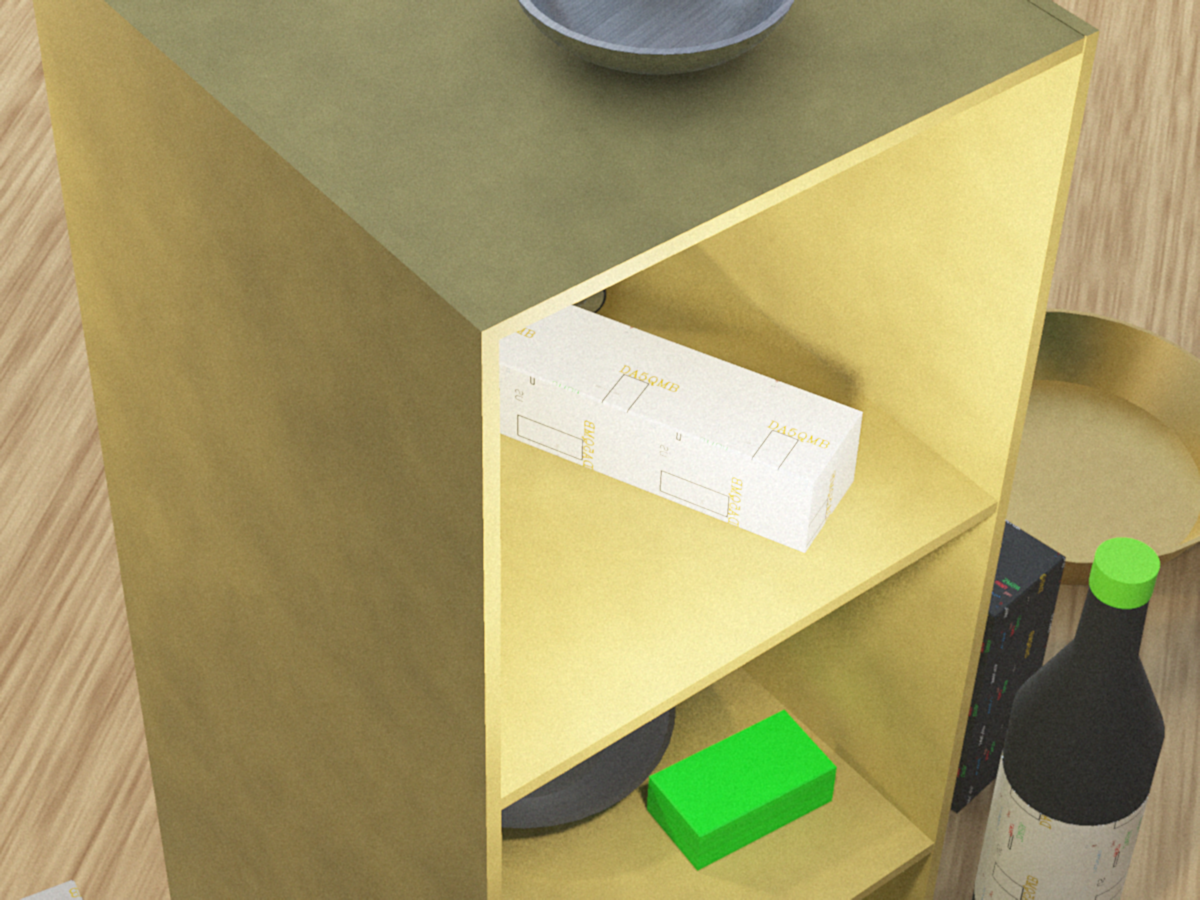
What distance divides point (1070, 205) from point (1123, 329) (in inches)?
7.63

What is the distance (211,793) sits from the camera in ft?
3.712

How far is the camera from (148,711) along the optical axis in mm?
1156

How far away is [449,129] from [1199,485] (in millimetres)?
958

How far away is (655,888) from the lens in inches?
44.28

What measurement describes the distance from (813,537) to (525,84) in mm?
244

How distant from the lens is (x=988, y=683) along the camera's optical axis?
4.506ft

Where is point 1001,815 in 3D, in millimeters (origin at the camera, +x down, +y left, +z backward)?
(187, -206, -1288)

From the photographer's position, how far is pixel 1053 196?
35.16 inches

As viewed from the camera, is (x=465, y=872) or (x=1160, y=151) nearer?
(x=465, y=872)

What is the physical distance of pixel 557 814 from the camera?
3.707 ft

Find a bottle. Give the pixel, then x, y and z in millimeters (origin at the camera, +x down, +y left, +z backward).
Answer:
(1079, 750), at (146, -233, -1223)

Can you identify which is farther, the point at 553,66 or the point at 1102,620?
the point at 1102,620

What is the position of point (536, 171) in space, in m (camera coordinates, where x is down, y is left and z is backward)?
(-0.087, 0.020, -0.785)

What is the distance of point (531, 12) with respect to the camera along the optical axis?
80.7 cm

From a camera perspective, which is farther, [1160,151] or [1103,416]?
[1160,151]

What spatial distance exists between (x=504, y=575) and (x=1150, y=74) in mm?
1181

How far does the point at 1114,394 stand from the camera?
5.592 ft
